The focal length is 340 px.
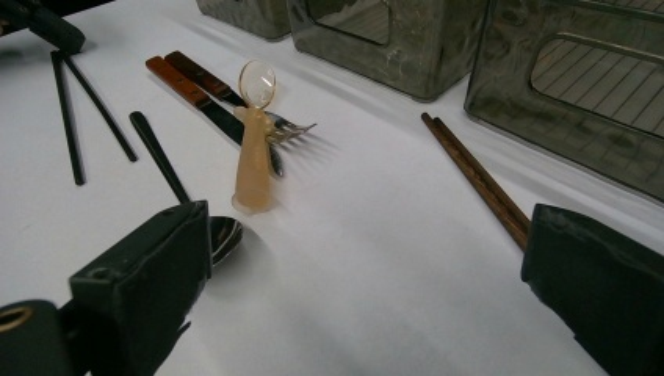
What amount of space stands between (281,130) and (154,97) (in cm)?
13.2

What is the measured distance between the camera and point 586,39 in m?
0.15

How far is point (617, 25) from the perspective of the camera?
0.14 meters

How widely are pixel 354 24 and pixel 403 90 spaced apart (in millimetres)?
127

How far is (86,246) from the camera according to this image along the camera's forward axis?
18.3cm

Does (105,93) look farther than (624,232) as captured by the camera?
Yes

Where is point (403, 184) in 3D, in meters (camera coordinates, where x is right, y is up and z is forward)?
(0.039, 0.002, 0.187)

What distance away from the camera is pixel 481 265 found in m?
0.15

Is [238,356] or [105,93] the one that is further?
[105,93]

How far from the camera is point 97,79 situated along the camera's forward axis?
1.041 ft

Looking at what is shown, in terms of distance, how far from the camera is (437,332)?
5.24 inches

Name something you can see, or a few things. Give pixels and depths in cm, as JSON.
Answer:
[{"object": "metal fork", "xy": [290, 130], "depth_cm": 22.3}, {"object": "pale amber plastic spoon", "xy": [256, 157], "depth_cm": 19.2}]

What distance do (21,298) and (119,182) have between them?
0.08 meters

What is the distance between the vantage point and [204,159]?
0.723 feet

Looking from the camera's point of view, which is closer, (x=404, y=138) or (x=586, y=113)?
(x=586, y=113)

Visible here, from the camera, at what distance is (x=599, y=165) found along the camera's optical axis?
0.563ft

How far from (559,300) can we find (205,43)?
1.195 ft

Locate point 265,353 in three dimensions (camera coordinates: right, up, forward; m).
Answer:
(-0.027, -0.067, 0.137)
